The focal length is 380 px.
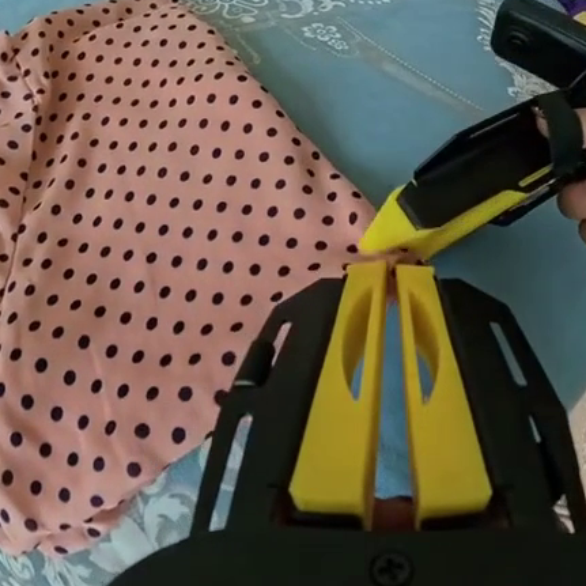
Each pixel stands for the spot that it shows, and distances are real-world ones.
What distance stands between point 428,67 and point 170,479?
490mm

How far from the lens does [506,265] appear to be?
11.72 inches

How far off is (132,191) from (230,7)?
31.9 cm

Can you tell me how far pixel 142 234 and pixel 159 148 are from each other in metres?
0.076

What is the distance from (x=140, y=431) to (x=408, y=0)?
25.10 inches

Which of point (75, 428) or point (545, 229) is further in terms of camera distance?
point (545, 229)

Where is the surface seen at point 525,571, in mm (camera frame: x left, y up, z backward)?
(-31, -42, -40)

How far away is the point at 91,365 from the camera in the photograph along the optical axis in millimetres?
223

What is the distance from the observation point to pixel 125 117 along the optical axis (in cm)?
29.8

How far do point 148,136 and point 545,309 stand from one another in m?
0.369

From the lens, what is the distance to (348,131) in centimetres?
34.2

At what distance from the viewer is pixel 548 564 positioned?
40 mm

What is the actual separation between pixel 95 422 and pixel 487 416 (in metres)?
0.216

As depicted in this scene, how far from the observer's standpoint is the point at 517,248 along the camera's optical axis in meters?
0.305

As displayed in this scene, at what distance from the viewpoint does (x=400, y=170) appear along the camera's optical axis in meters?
0.328

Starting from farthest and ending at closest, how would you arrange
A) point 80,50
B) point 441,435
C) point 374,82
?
point 374,82 → point 80,50 → point 441,435

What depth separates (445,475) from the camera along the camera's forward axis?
62mm

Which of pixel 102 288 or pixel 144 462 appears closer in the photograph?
pixel 144 462

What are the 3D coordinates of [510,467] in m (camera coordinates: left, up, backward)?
(-0.039, -0.034, -0.059)

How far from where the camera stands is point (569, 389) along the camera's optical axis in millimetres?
262

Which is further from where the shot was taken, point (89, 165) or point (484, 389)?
point (89, 165)

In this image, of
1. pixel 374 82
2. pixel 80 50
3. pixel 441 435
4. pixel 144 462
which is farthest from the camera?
pixel 374 82

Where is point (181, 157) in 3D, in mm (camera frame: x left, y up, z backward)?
(90, 103, -287)
